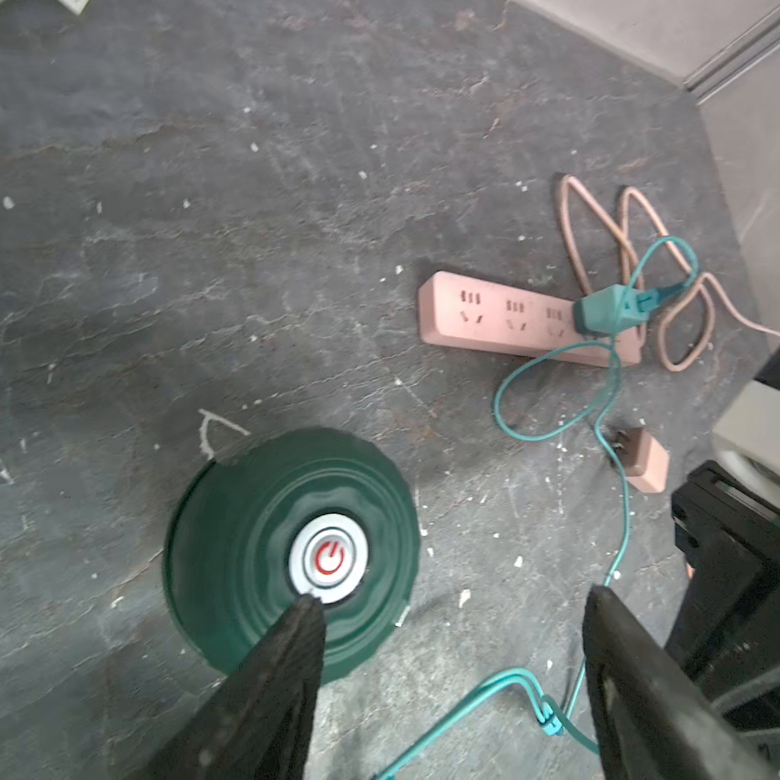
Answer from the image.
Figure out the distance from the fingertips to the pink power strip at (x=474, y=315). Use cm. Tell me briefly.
23.3 centimeters away.
